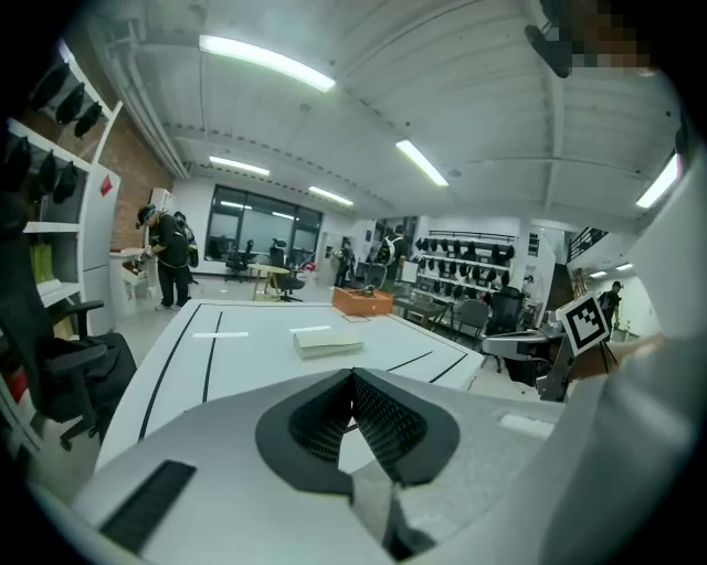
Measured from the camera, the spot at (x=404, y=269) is 3.17 meters away.
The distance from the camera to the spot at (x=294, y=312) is 0.56 meters.
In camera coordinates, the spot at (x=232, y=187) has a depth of 3.57 meters.
